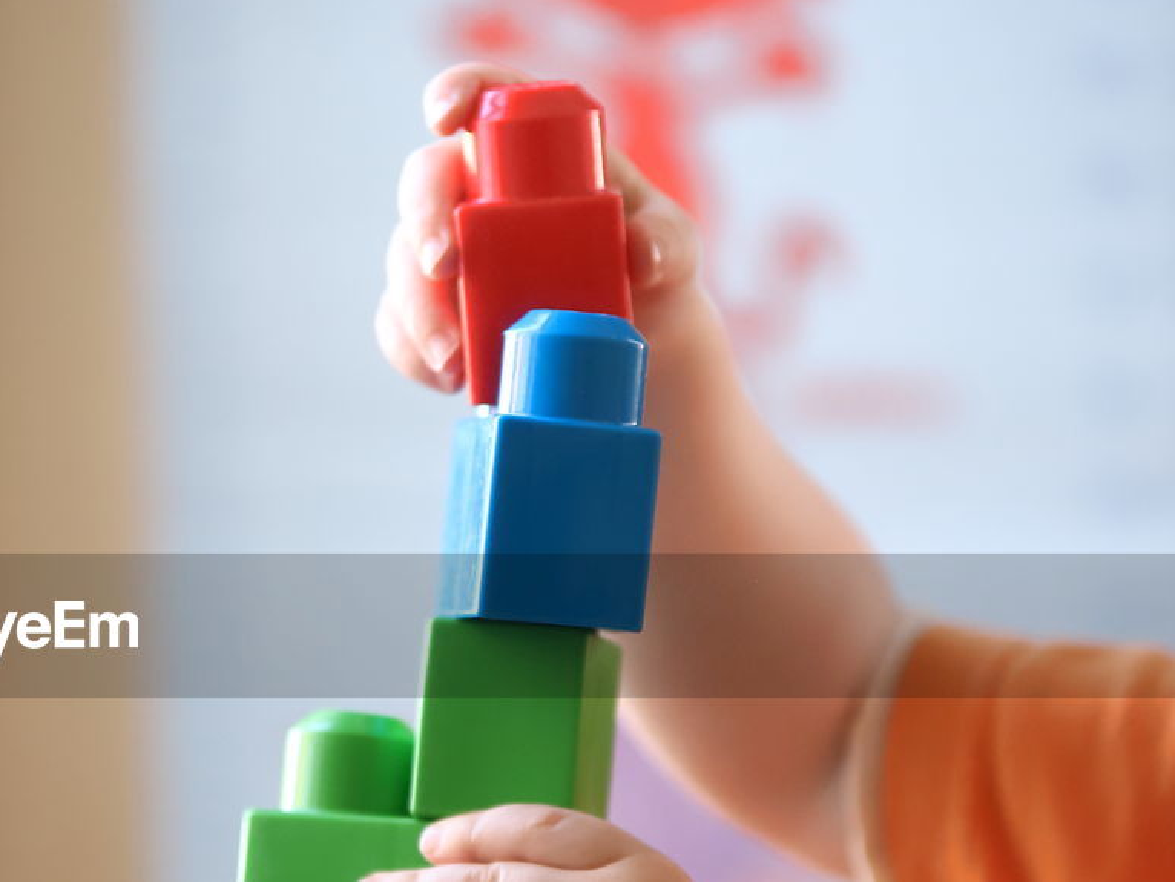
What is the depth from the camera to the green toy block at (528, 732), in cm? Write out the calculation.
Edge pixels: (418, 719), (614, 719)
Real size across the view ≈ 3.8 cm
Size in the image = 614 − 418 = 196 px
Focal length ≈ 4620 px
Distance from the camera = focal length × real size / size in the image = 4620 × 3.8 / 196 = 89.6 cm
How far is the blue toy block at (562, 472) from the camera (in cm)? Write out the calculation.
Edge pixels: (566, 310), (542, 624)
Real size across the view ≈ 6.0 cm
Size in the image = √((566 − 542)² + (624 − 310)²) = 315 px
Distance from the camera = focal length × real size / size in the image = 4620 × 6.0 / 315 = 88.0 cm
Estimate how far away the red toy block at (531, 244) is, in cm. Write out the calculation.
Edge pixels: (481, 98), (499, 378)
Real size across the view ≈ 5.5 cm
Size in the image = √((499 − 481)² + (378 − 98)²) = 281 px
Distance from the camera = focal length × real size / size in the image = 4620 × 5.5 / 281 = 90.4 cm
